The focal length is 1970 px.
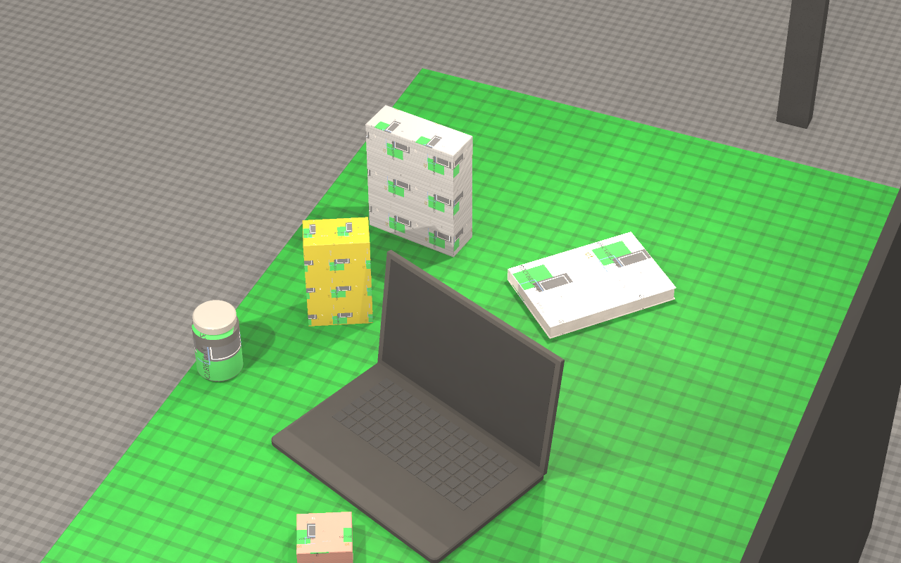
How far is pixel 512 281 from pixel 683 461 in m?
0.45

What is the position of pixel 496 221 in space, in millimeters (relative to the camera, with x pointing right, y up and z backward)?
(75, 98, -3203)

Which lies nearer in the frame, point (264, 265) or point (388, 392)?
point (388, 392)

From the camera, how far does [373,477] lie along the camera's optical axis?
2.76 metres

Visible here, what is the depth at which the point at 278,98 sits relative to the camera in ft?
15.92

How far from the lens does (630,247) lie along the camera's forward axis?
3116 millimetres

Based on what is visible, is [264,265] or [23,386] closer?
[23,386]

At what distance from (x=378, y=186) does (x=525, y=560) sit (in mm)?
737

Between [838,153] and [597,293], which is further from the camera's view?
[838,153]

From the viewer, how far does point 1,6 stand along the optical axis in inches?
203.20

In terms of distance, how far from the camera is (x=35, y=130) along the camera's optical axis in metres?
4.76

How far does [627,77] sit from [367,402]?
7.292 ft

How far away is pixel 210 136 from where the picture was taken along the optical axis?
15.537ft

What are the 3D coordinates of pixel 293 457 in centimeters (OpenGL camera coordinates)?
(-22.2, -24.9, -279.5)

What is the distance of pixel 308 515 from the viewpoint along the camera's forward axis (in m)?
2.69

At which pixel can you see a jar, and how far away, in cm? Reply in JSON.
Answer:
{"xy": [217, 340], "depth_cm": 286.4}

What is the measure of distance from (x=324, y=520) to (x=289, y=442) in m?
0.17

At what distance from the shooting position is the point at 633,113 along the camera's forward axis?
4799 mm
